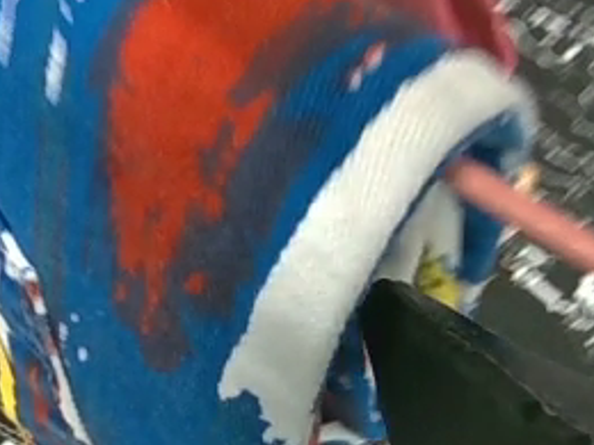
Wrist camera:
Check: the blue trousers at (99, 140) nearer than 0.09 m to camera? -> no
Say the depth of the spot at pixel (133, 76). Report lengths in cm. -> 12.5 cm
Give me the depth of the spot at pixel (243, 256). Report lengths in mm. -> 119 mm
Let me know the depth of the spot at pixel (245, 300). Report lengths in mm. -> 121 mm
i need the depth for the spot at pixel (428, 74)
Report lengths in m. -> 0.113 m
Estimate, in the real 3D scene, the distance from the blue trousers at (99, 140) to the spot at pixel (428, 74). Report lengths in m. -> 0.049 m
